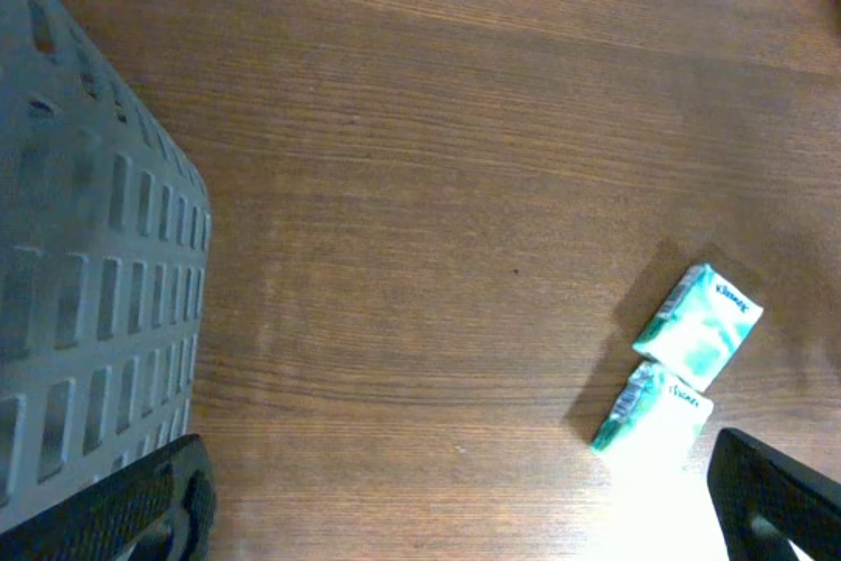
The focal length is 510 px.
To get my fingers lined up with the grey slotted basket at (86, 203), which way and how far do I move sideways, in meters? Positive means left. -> +0.111
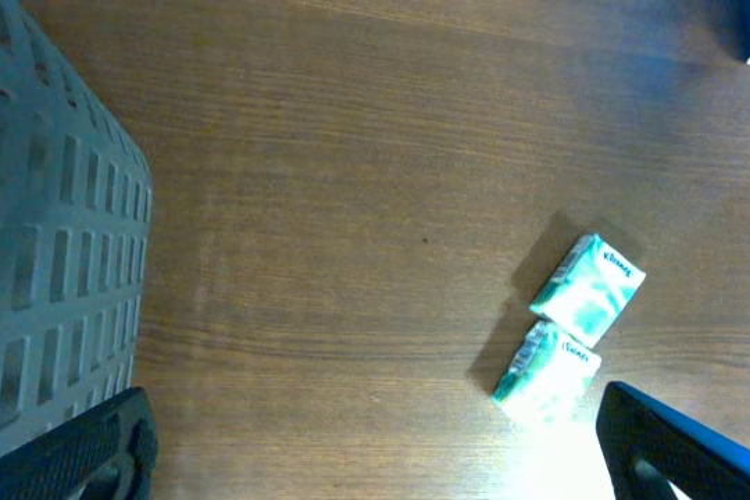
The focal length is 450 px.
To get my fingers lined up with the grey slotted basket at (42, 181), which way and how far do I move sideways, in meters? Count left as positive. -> +0.111
